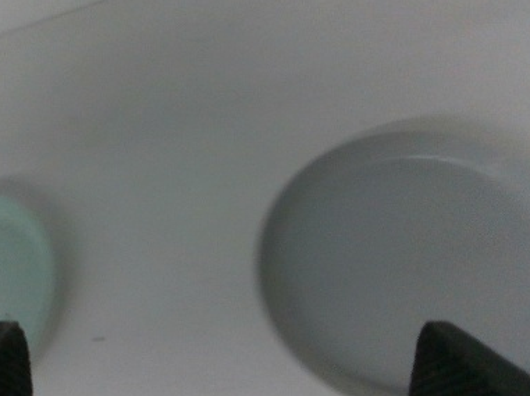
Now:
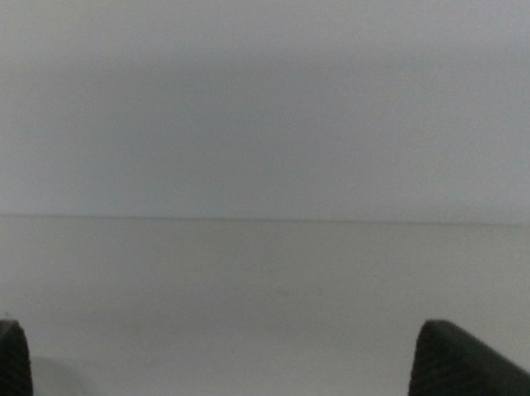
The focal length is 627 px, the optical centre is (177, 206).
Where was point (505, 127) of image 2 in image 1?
out of view
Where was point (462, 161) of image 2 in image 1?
out of view
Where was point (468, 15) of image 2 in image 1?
out of view
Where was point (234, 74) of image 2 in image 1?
out of view
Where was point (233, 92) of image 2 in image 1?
out of view
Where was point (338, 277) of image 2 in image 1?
[242, 1]
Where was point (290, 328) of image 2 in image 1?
[206, 63]
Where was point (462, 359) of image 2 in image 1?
on the gripper
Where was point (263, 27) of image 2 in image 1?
out of view
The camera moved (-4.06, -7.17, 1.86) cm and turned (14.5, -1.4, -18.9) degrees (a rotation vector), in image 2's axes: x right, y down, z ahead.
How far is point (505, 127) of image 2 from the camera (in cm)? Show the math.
Match in image 1: out of view, so can't triangulate
Depth by eye ≈ 51.5 cm
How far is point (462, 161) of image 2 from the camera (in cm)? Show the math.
Match in image 1: out of view, so can't triangulate
Depth by eye ≈ 54.2 cm
